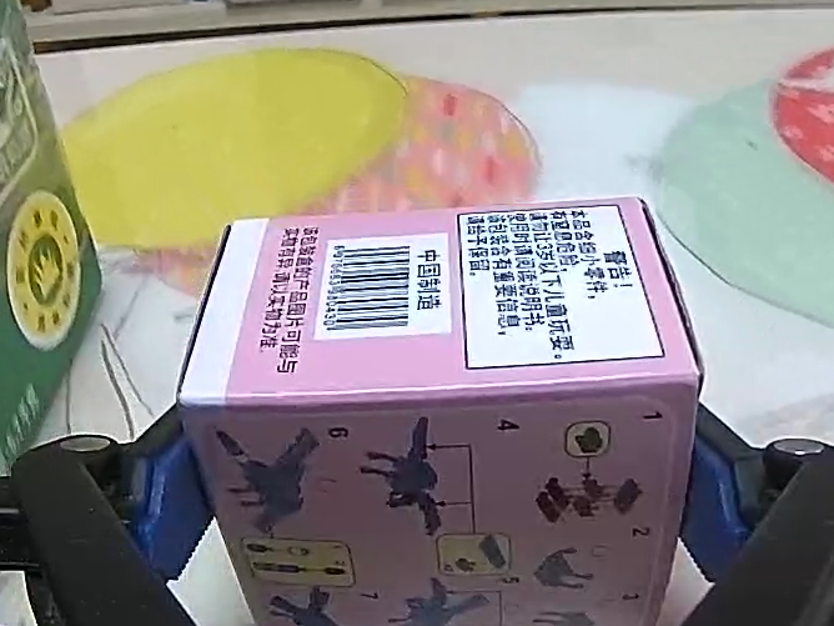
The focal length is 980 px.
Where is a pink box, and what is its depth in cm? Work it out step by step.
Position in the image: (443, 419)
Edges: (192, 447), (695, 419)
Span in pixels = √((695 − 192)² + (447 − 419)²) = 504 px
True span ≈ 6.4 cm
Depth = focal length × true span / span in pixels = 980 × 6.4 / 504 = 12.4 cm
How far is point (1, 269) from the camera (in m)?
0.193
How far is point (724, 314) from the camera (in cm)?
22.8
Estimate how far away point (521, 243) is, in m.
0.137
